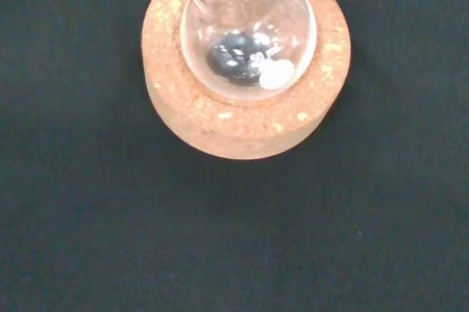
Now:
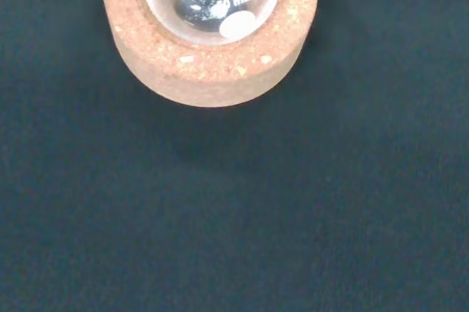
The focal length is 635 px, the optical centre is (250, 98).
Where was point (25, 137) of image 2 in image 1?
[60, 190]
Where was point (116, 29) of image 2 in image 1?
[155, 85]
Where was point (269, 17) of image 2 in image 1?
[304, 73]
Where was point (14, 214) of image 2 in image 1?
[49, 268]
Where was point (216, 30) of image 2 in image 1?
[251, 86]
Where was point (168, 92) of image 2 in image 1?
[203, 145]
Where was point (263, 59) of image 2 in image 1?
[299, 116]
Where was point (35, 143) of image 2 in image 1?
[71, 195]
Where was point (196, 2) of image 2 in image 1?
[235, 60]
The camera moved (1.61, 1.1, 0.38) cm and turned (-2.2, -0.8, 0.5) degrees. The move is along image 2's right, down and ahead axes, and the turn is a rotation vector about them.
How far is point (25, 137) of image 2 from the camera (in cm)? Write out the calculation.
Match in image 1: (60, 190)
Lens distortion: small
Corrected for the turn = (60, 190) rotated by (2.2, 0.8, -0.5) degrees = (71, 167)
Shift in x = 71 - 25 = 46 px
Pixels from centre = 71 - 250 = -179 px
Depth = (focal length * move right - pixels from centre * move ahead) / shift = (635 * 1.61 - (-179) * 0.38) / 46 = (1022.35 - (-68.02)) / 46 = 1090.37 / 46 = 23.7 cm
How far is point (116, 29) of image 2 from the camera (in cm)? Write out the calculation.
Match in image 1: (155, 85)
Lens distortion: small
Corrected for the turn = (155, 85) rotated by (2.2, 0.8, -0.5) degrees = (164, 61)
Shift in x = 164 - 116 = 48 px
Pixels from centre = 164 - 250 = -86 px
Depth = (focal length * move right - pixels from centre * move ahead) / shift = (635 * 1.61 - (-86) * 0.38) / 48 = (1022.35 - (-32.68)) / 48 = 1055.03 / 48 = 22.0 cm
